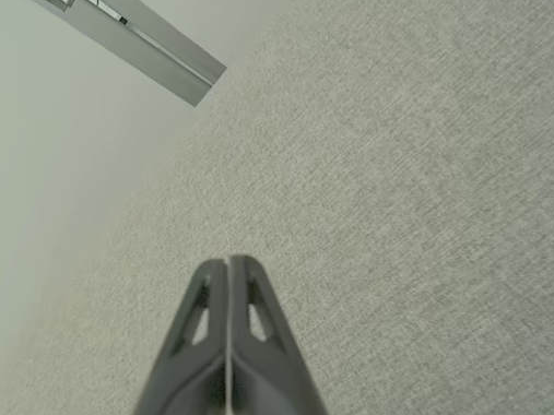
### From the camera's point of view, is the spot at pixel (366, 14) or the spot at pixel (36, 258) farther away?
The spot at pixel (36, 258).

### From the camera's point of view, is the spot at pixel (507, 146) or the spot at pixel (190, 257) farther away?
The spot at pixel (190, 257).

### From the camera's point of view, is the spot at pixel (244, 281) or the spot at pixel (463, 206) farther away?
The spot at pixel (463, 206).

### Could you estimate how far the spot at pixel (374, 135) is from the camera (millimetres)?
Approximately 248 mm.

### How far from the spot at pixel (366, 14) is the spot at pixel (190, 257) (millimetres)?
Approximately 166 mm.

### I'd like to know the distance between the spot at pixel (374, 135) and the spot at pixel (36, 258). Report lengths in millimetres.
Approximately 809 mm.

